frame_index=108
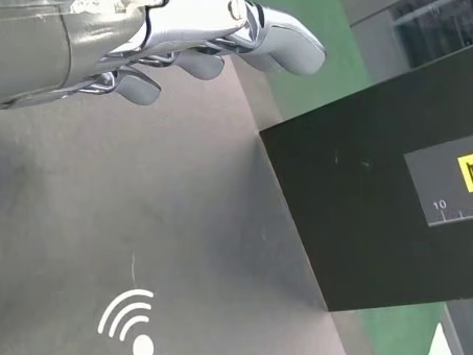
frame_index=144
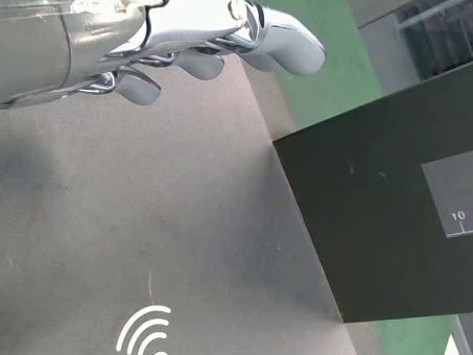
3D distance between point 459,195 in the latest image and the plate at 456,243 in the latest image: 3 centimeters.
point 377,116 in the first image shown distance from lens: 29 centimeters.
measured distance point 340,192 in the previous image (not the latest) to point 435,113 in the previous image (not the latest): 8 centimeters.
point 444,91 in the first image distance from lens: 27 centimeters.
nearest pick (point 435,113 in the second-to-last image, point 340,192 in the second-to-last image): Point 435,113 in the second-to-last image.
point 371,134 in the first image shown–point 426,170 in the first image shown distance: 4 centimeters.
